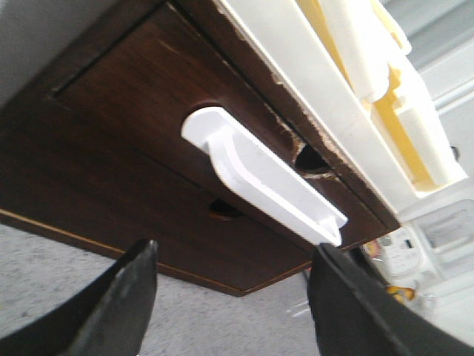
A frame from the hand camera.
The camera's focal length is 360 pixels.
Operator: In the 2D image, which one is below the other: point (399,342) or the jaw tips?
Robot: Point (399,342)
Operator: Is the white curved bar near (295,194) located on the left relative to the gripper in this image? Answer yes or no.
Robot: No
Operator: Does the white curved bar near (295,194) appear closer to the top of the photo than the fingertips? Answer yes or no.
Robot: Yes
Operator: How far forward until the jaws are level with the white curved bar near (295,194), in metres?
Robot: 0.156
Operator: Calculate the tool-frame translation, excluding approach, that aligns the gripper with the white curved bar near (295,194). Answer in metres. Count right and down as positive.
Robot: 0.047, 0.049
